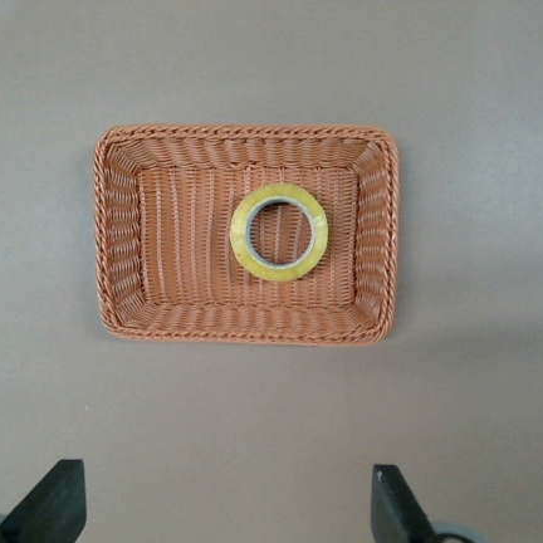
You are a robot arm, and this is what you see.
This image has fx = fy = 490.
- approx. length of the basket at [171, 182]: 13.5 in
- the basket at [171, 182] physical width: 9.6 in
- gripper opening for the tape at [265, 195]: 4.4 in
